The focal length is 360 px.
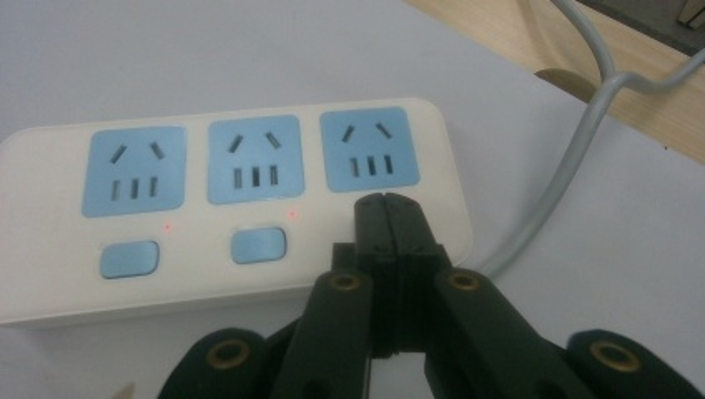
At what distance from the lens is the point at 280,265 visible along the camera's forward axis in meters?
0.120

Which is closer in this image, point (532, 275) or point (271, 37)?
point (532, 275)

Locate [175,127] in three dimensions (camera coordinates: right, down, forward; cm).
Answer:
(-6.7, -2.7, 13.6)

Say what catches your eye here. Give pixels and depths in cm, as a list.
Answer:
- small red light (293, 215): 12.6 cm

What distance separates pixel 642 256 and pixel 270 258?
0.530ft

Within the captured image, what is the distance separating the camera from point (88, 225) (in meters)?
0.121

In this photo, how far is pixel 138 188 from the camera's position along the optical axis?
127mm

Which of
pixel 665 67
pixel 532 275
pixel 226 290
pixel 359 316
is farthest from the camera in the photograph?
pixel 665 67

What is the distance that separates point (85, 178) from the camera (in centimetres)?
12.7

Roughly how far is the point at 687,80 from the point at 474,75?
0.148 metres

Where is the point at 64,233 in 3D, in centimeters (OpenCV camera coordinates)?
(-9.6, 1.2, 12.0)

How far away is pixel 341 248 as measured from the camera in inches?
3.49

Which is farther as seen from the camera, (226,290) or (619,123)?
(619,123)

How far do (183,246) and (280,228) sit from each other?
0.032m

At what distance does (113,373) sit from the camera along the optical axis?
13.2 cm

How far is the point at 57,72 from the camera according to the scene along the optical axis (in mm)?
178

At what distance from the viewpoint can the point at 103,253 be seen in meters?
0.118

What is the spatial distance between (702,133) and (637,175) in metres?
0.081
